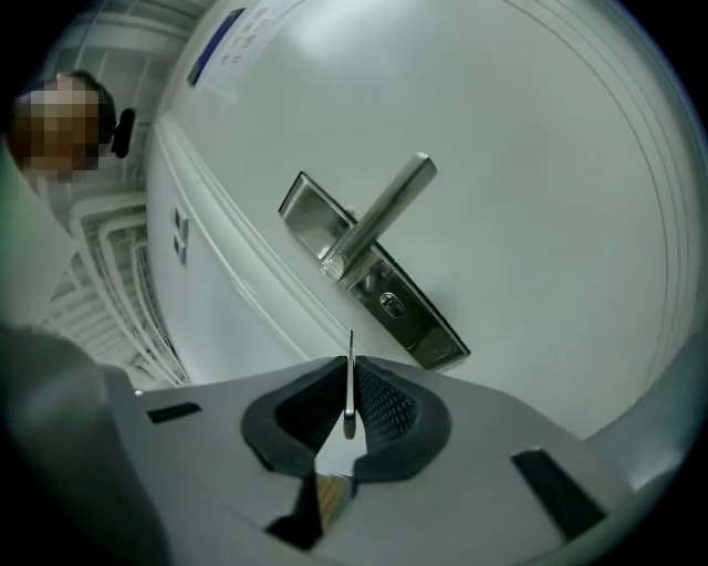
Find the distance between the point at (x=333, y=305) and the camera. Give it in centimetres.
24.2cm, roughly.

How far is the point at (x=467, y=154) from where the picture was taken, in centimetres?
I'd say 12.6cm.

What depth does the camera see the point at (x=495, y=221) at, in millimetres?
Somewhere near 137mm.

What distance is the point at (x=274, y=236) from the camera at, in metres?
Maybe 0.242m.

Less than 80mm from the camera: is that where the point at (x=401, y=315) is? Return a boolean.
false

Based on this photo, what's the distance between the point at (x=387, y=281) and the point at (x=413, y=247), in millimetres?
approx 48mm

